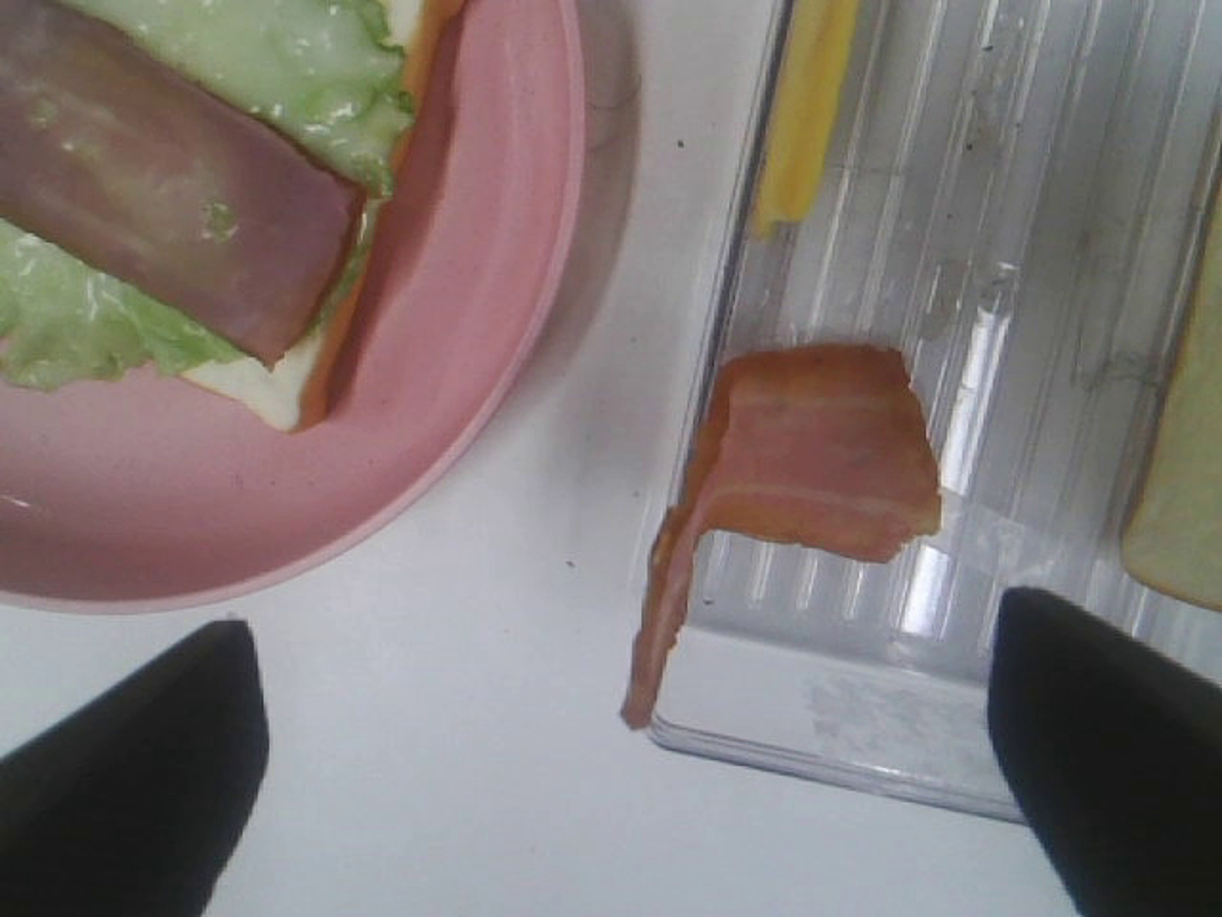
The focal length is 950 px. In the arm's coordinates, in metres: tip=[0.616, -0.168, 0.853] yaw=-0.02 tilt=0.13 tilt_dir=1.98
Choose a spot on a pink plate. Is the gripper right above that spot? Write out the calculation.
Pink plate: at (149, 497)
Going straight down, the gripper lands at: (626, 439)
Gap right in the picture ≈ -0.111 m
Gap up in the picture ≈ -0.013 m
Picture right, in the arm's axes = (cos(yaw), sin(yaw)) = (cos(-0.02), sin(-0.02)) = (1.000, -0.020)
Picture up, in the arm's axes = (-sin(yaw), cos(yaw)) = (0.020, 1.000)
Move = gap right × picture right + gap up × picture up = -0.111 × (1.000, -0.020) + (-0.013) × (0.020, 1.000) = (-0.111, -0.011) m
New position = tip + move = (0.616, -0.168) + (-0.111, -0.011) = (0.505, -0.179) m
Length of the move = √((-0.111)² + (-0.011)²) = 0.112 m
Lined up (within 0.02 m)? 0.112 ≥ 0.02, so no
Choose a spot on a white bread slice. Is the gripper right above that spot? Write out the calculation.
White bread slice: at (287, 392)
Going straight down, the gripper lands at: (626, 439)
Gap right in the picture ≈ -0.073 m
Gap up in the picture ≈ 0.015 m
Picture right, in the arm's axes = (cos(yaw), sin(yaw)) = (cos(-0.02), sin(-0.02)) = (1.000, -0.020)
Picture up, in the arm's axes = (-sin(yaw), cos(yaw)) = (0.020, 1.000)
Move = gap right × picture right + gap up × picture up = -0.073 × (1.000, -0.020) + 0.015 × (0.020, 1.000) = (-0.073, 0.016) m
New position = tip + move = (0.616, -0.168) + (-0.073, 0.016) = (0.543, -0.152) m
Length of the move = √((-0.073)² + 0.016²) = 0.075 m
Lined up (within 0.02 m)? 0.075 ≥ 0.02, so no
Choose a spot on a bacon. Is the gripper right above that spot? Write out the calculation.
Bacon: at (134, 170)
Going straight down, the gripper lands at: (626, 439)
Gap right in the picture ≈ -0.099 m
Gap up in the picture ≈ 0.060 m
Picture right, in the arm's axes = (cos(yaw), sin(yaw)) = (cos(-0.02), sin(-0.02)) = (1.000, -0.020)
Picture up, in the arm's axes = (-sin(yaw), cos(yaw)) = (0.020, 1.000)
Move = gap right × picture right + gap up × picture up = -0.099 × (1.000, -0.020) + 0.060 × (0.020, 1.000) = (-0.098, 0.062) m
New position = tip + move = (0.616, -0.168) + (-0.098, 0.062) = (0.518, -0.106) m
Length of the move = √((-0.098)² + 0.062²) = 0.116 m
Lined up (within 0.02 m)? 0.116 ≥ 0.02, so no
